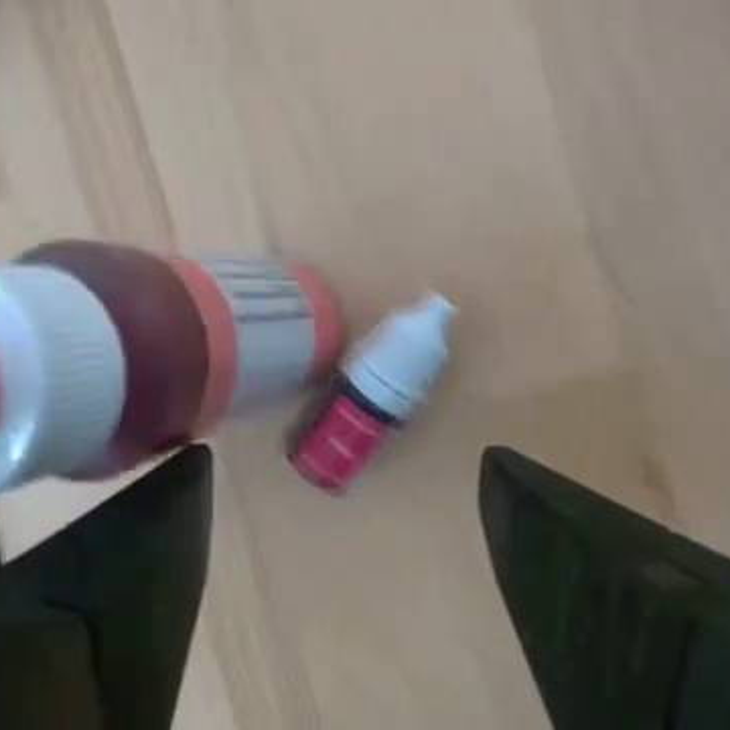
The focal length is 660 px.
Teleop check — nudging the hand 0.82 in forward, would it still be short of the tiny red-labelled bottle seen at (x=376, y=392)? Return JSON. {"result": true}
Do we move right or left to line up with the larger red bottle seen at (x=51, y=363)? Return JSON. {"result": "left"}
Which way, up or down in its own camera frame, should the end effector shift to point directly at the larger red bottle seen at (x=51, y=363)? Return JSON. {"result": "up"}
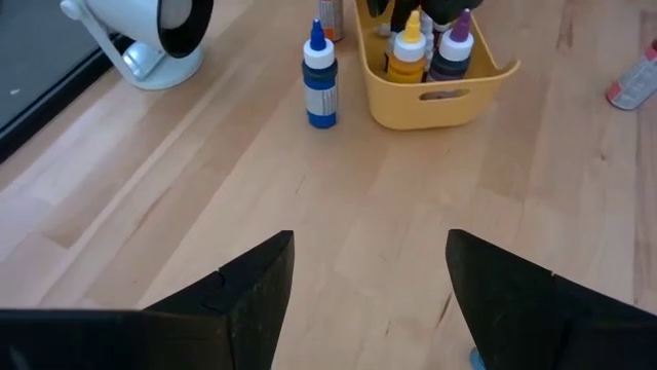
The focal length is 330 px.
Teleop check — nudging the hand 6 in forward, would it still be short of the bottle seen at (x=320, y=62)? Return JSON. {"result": true}
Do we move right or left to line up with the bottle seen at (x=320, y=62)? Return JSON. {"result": "left"}
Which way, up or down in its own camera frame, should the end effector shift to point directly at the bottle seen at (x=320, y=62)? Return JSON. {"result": "up"}
